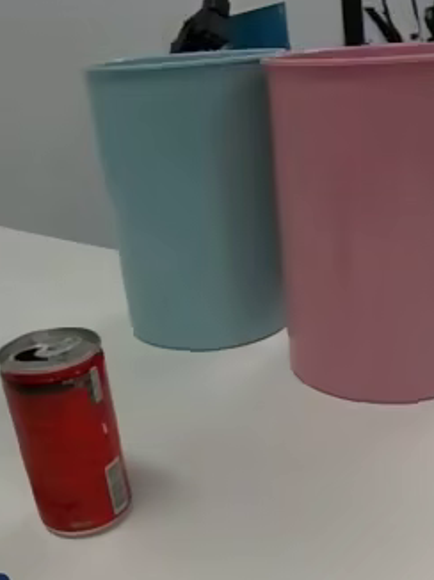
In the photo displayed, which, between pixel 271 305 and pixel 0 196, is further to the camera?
pixel 0 196

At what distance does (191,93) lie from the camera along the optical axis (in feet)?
1.69

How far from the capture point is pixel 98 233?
2.00 m

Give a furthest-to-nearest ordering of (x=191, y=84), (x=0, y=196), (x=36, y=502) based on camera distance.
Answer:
1. (x=0, y=196)
2. (x=191, y=84)
3. (x=36, y=502)

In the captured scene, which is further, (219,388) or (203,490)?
(219,388)

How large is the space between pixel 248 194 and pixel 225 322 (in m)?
0.10

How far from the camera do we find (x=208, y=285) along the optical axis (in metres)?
0.57

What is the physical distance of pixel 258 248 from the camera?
571 mm

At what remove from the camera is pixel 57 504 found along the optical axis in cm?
36.4

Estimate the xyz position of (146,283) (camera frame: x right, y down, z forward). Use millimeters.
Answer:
(-57, -3, 586)

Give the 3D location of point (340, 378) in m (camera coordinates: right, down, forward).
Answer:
(0.087, 0.062, 0.485)

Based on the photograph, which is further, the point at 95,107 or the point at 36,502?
the point at 95,107

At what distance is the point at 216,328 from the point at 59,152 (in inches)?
55.62

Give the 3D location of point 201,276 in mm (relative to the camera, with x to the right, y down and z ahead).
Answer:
(-11, -9, 566)

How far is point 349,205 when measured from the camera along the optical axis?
1.431 ft

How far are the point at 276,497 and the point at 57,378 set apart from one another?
142mm

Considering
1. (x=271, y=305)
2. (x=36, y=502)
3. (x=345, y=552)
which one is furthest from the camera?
(x=271, y=305)

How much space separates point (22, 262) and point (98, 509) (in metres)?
0.56

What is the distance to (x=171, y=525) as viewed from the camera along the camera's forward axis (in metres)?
0.37

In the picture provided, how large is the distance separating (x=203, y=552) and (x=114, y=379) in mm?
223

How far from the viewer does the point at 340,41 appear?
2.70 m

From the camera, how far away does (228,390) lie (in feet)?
1.70

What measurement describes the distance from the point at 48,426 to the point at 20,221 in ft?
5.08
